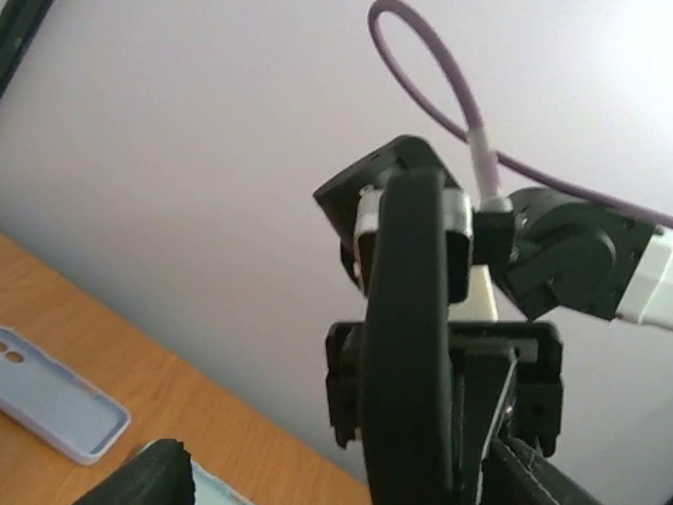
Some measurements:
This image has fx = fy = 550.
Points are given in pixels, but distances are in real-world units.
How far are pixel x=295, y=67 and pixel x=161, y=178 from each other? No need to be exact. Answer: About 8 inches
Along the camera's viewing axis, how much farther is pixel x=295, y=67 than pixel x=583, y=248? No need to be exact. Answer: About 14 inches
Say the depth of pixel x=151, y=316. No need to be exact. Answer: About 28 inches
